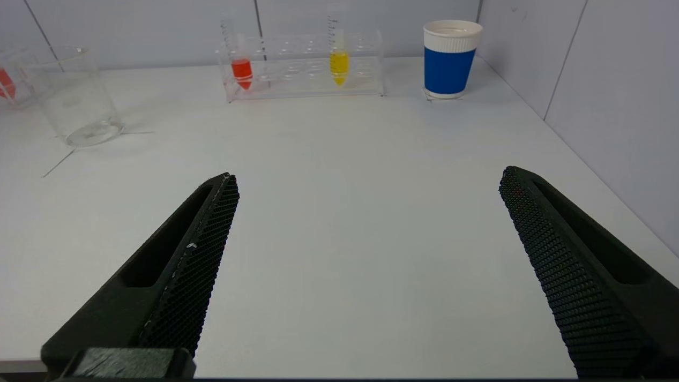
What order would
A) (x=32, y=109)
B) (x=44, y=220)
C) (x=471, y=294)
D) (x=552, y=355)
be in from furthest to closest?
(x=32, y=109) > (x=44, y=220) > (x=471, y=294) > (x=552, y=355)

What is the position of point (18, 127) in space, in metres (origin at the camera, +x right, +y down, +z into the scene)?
(-0.452, -0.089, 0.492)

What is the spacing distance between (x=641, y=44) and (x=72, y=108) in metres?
0.584

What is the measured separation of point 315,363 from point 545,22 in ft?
1.539

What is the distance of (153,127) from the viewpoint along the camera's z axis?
0.477 m

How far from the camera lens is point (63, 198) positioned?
14.09 inches

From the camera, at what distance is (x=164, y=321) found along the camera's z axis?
7.3 cm

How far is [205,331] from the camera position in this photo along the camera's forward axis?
23.2 cm

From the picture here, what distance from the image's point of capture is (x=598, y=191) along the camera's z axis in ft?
1.077

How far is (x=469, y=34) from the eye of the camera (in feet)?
1.447

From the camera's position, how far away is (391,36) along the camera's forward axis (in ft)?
2.137

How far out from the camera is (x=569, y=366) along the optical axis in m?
0.202

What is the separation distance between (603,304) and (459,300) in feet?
0.595

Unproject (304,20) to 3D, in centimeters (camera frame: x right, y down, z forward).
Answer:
(-6.3, -30.9, 63.4)

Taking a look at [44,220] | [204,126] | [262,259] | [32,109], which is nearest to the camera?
[262,259]

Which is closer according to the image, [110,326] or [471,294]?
[110,326]

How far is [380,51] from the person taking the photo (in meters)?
0.565

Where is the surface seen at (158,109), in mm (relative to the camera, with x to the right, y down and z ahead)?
(-270, -121, 521)

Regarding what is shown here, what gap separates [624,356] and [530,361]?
0.168 meters

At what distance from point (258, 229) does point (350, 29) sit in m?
0.483

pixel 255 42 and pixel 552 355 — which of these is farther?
pixel 255 42

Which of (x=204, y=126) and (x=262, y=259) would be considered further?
(x=204, y=126)

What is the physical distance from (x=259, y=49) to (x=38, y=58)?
33.1 cm
